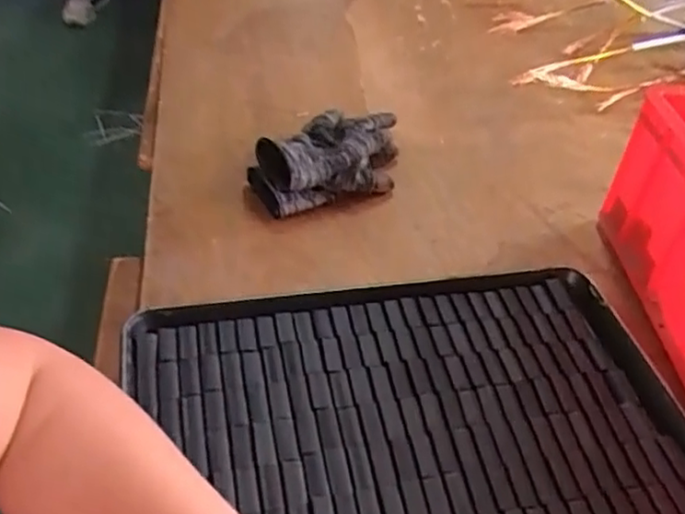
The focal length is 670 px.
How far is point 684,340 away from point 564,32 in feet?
2.094

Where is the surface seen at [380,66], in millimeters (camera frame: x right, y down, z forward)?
(61, -304, 1075)

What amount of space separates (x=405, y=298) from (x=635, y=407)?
0.191 metres

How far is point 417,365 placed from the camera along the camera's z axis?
51.0 centimetres

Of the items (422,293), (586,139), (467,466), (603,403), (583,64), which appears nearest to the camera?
(467,466)

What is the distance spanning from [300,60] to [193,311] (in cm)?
67.6

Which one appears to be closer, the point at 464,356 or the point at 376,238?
the point at 464,356

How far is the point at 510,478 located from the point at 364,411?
0.108 m

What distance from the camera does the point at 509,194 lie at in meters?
0.676

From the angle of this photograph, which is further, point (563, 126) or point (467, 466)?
point (563, 126)

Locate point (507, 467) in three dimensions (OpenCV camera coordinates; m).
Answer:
(0.111, 0.142, 0.452)

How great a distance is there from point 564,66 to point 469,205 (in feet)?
1.245

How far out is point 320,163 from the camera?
2.106 ft

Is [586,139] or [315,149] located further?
[586,139]

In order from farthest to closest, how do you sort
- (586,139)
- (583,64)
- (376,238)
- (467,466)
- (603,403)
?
(583,64)
(586,139)
(376,238)
(603,403)
(467,466)

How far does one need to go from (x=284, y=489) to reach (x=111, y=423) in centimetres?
12.6

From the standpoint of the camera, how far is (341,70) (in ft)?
3.536

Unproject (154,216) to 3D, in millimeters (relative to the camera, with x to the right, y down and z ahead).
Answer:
(-179, -38, 640)

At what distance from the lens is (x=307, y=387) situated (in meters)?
0.487

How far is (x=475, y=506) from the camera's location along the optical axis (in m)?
0.431

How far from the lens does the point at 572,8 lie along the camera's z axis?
1.048m

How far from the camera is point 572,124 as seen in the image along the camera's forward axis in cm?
85.1

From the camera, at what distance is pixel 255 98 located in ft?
2.644
